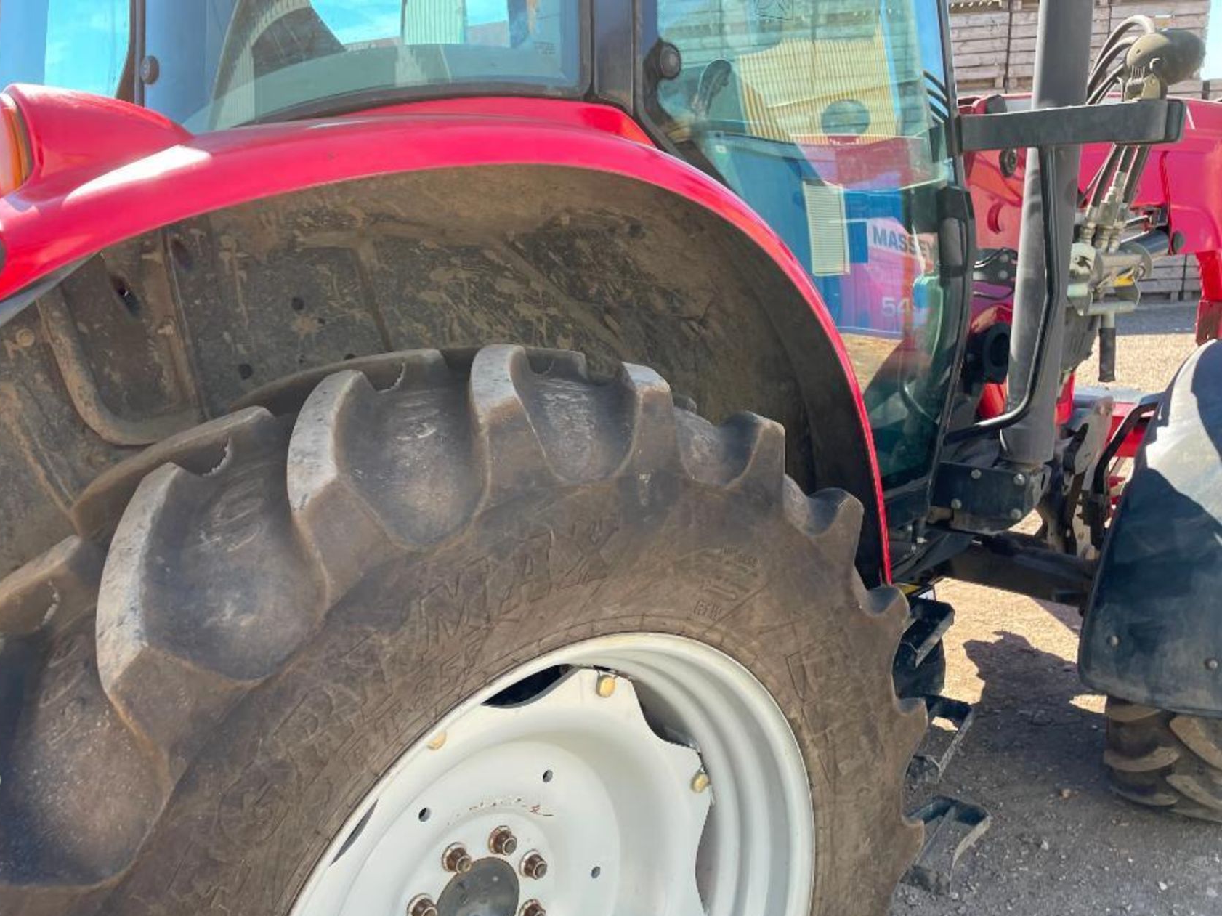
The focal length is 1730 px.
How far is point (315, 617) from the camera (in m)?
2.01
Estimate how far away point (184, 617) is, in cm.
195.3
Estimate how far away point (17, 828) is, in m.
1.90
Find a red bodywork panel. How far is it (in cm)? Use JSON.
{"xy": [251, 163], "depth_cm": 207.9}
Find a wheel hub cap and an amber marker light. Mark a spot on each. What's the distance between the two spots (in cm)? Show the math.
Wheel hub cap: pixel (476, 909), depth ≈ 247.8 cm
Amber marker light: pixel (6, 145), depth ≈ 213.5 cm
Gap in the image plane ≈ 116.8 cm
Depth gap = 247.8 − 213.5 = 34.3 cm
Total distance = √(gap in the image plane² + depth gap²) = √(116.8² + 34.3²) = 121.7 cm
